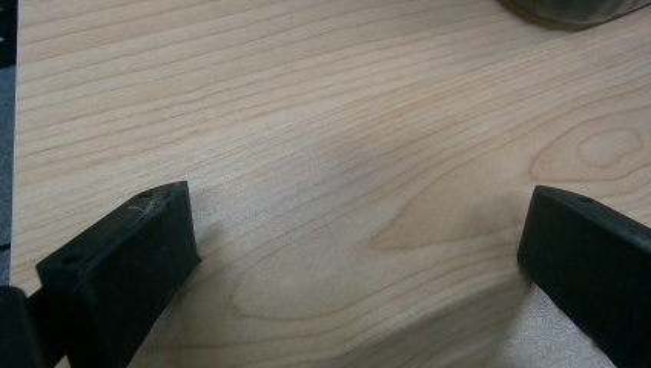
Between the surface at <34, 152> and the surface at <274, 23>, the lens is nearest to the surface at <34, 152>.
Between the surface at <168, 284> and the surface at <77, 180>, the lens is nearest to the surface at <168, 284>.
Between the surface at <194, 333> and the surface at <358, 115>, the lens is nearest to the surface at <194, 333>.
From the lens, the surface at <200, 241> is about 3.9 inches away.
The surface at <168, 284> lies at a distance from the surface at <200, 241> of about 1.0 inches.
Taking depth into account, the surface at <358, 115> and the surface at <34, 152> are 4.3 inches apart.
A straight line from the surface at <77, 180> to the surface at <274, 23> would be 3.6 inches long.
